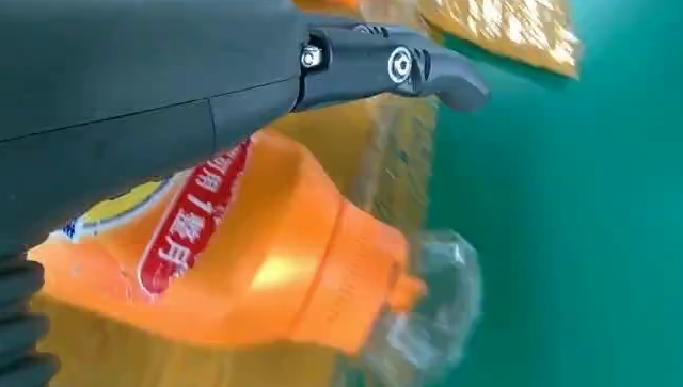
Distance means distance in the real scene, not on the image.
The distance of the spot at pixel (441, 5) from the spot at pixel (661, 191) is about 17.5 cm.
Weighing the spot at pixel (661, 191) against the spot at pixel (232, 366) for camera distance, the nearer is the spot at pixel (232, 366).
The spot at pixel (413, 200) is at a depth of 22.9 cm.
The spot at pixel (413, 200) and the spot at pixel (355, 113) sit about 5.6 cm from each other.
